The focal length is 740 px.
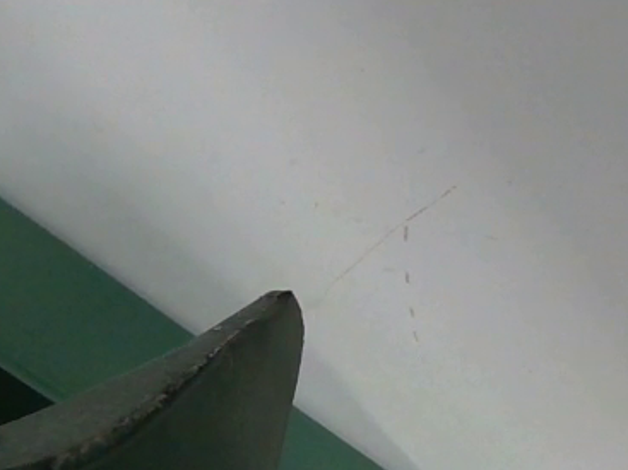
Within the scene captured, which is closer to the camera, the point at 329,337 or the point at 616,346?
the point at 616,346

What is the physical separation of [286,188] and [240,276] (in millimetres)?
44

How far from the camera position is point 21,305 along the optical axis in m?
0.286

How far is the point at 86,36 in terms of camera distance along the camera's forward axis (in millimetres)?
303

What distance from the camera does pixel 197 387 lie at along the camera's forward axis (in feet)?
0.337

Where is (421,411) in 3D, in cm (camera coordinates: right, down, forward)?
(4.8, 7.8, 32.5)

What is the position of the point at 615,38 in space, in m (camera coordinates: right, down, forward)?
(0.111, -0.073, 0.256)

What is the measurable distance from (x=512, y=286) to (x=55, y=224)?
19.0cm

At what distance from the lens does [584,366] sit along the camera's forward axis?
30.1cm

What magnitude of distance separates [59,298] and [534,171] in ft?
0.609

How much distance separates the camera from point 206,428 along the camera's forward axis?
105 mm

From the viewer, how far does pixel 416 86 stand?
279mm

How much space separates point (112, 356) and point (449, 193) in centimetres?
13.9

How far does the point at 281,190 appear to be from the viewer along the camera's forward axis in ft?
1.002

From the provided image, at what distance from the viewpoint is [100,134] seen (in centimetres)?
31.5

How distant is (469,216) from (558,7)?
0.088m

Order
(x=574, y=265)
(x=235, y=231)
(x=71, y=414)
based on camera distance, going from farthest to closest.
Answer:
(x=235, y=231), (x=574, y=265), (x=71, y=414)

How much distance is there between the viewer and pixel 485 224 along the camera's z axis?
0.291 metres

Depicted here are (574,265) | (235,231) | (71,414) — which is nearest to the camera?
(71,414)

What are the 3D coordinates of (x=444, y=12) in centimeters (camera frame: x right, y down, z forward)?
(4.8, -8.3, 26.8)

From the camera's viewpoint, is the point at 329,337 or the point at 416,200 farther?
the point at 329,337

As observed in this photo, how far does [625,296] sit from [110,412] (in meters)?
0.246
